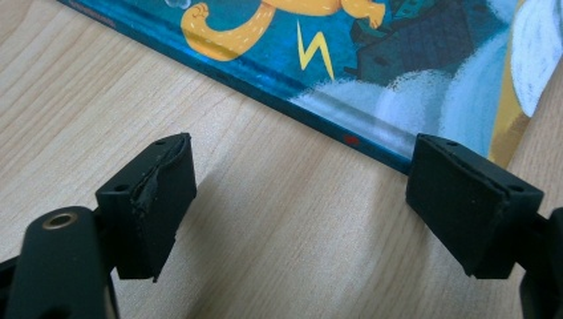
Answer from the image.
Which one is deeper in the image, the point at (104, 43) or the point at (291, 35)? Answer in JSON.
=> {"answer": "point at (104, 43)"}
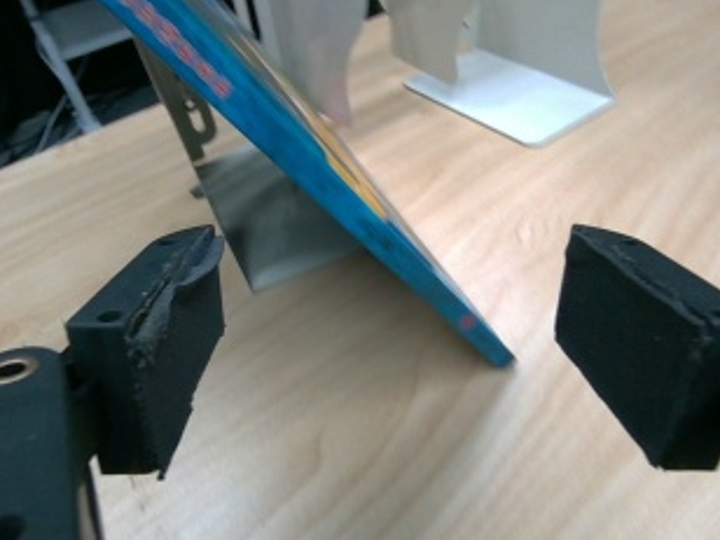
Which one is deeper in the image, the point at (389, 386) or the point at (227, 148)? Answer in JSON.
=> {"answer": "point at (227, 148)"}
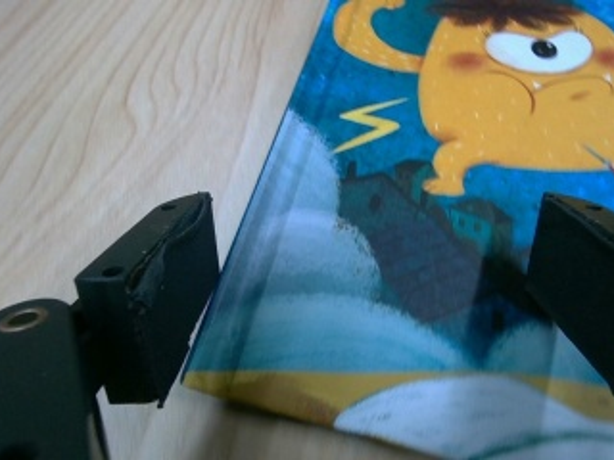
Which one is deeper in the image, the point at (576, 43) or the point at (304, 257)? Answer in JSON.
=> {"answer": "point at (576, 43)"}
